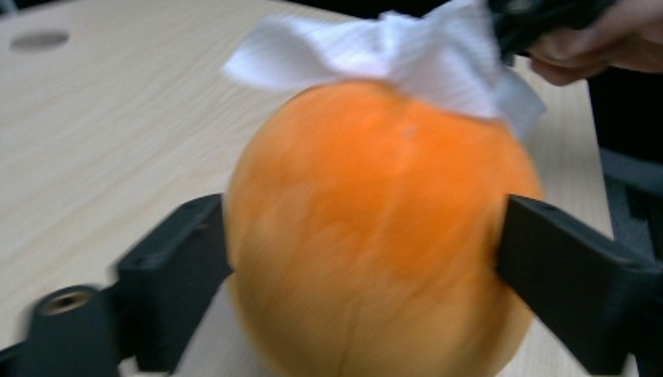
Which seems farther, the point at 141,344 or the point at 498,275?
the point at 498,275

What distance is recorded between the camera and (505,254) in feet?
0.292

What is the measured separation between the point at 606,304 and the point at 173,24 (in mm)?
450

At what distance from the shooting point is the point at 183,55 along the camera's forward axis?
1.108ft

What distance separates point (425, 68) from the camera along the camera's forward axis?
0.114 m

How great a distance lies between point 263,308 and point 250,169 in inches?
1.54

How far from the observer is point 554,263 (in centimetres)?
7.3

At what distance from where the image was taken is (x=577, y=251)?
0.221 ft

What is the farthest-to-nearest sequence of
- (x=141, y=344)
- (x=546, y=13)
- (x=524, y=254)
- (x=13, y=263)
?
(x=13, y=263) > (x=546, y=13) > (x=524, y=254) > (x=141, y=344)

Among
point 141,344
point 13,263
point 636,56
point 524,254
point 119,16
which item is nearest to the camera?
point 141,344

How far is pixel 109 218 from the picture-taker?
0.191 metres

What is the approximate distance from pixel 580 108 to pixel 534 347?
0.843 ft

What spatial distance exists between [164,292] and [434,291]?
6.8 cm

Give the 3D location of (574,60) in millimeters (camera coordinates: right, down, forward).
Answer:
(131, -69, 186)

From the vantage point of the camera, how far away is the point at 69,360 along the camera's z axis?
0.151 feet

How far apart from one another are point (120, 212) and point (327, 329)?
16.1 cm

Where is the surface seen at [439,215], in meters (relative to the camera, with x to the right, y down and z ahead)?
(0.028, 0.007, 0.090)

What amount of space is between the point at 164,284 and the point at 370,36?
3.93 inches

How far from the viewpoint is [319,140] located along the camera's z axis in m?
0.092

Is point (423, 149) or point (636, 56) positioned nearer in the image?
point (423, 149)

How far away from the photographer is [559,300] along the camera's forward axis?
0.072 metres

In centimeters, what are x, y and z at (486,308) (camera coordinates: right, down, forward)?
(4.0, 3.1, 8.8)

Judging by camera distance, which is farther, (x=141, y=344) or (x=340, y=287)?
(x=340, y=287)
